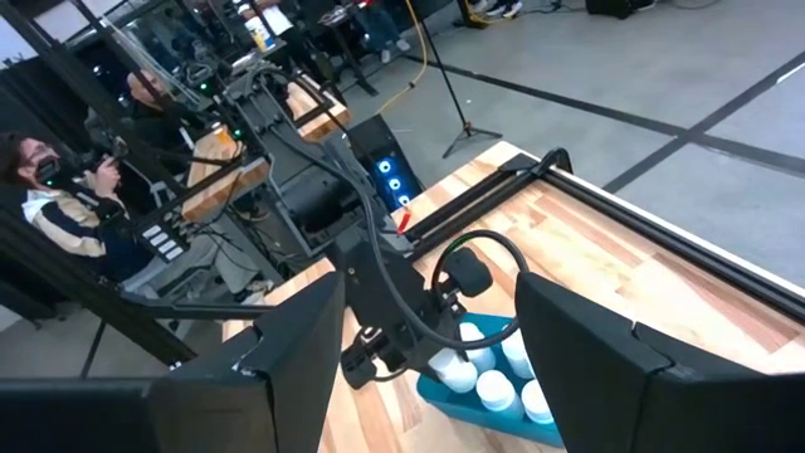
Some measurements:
Looking at the gripper, is the white bottle cap at pixel (x=537, y=410) off to its left or its right? Use a full sentence.
To grasp the white bottle cap at pixel (x=537, y=410), the jaws have to slide right.

find the forward offset of the white bottle cap at pixel (x=537, y=410) from the fingertips along the approach axis
Use a full sentence.
Looking down the gripper's axis, the fingertips are behind the white bottle cap at pixel (x=537, y=410) by 228 millimeters.

In the image seen by the wrist camera, must the arm shift upward or downward to aim at the white bottle cap at pixel (x=537, y=410)? Use a full sentence.
In the gripper's camera frame, the direction toward the white bottle cap at pixel (x=537, y=410) is down.

